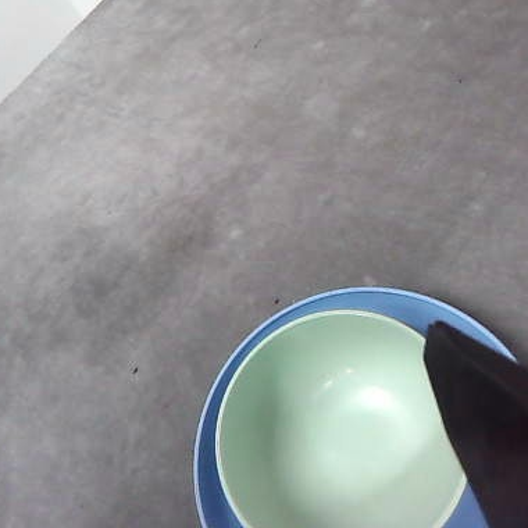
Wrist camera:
### Sliding the plate at column 413, row 309 straight sideways out of the frame, which way is the shorter trip, right or left?
Right.

### To blur out the part of the plate at column 413, row 309 for privacy, which half of the image can stay sharp, right or left?
Left.

